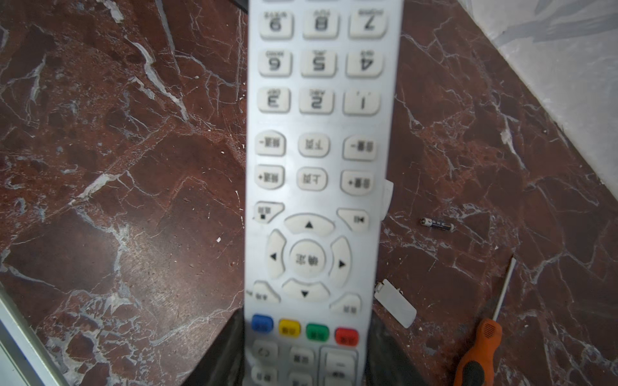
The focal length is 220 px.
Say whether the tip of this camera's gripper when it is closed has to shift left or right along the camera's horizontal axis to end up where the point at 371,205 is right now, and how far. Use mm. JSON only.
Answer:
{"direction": "right", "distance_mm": 23}

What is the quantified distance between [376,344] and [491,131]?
0.409 metres

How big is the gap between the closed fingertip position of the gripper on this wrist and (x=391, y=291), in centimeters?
21.2

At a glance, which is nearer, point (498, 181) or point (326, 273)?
point (326, 273)

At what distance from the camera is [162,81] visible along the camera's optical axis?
10.49 inches

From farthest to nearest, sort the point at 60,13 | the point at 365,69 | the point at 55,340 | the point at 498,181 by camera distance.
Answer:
the point at 498,181 > the point at 60,13 > the point at 55,340 > the point at 365,69

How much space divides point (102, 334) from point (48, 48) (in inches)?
12.11

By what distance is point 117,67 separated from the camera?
0.261 meters

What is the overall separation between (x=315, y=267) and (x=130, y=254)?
9.77 inches

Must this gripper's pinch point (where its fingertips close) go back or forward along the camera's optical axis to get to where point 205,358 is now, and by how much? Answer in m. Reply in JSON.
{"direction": "back", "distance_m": 0.027}

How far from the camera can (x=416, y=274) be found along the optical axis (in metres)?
0.282

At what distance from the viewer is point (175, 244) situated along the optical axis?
0.241 metres

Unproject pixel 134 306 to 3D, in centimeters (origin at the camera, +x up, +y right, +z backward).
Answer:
(-10.8, -17.2, -22.5)

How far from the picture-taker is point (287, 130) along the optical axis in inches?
2.76

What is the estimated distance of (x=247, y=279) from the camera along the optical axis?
0.077 metres

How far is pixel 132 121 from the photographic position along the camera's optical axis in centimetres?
25.3

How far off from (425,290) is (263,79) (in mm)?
311

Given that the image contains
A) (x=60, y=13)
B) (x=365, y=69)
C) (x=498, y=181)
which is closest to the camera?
(x=365, y=69)

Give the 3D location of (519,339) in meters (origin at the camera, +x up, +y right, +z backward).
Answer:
(-0.182, 0.294, -0.292)

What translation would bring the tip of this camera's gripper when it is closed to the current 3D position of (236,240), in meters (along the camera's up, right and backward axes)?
(0.001, -0.073, -0.158)

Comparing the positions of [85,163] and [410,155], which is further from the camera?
[410,155]

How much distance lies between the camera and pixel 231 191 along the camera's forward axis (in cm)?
26.0

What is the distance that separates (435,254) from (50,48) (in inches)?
20.79

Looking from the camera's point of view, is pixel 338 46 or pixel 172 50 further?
pixel 172 50

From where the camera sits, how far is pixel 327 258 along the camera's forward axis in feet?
0.234

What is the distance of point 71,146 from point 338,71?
0.315 meters

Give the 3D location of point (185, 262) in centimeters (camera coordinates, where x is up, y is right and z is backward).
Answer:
(-7.0, -12.6, -23.9)
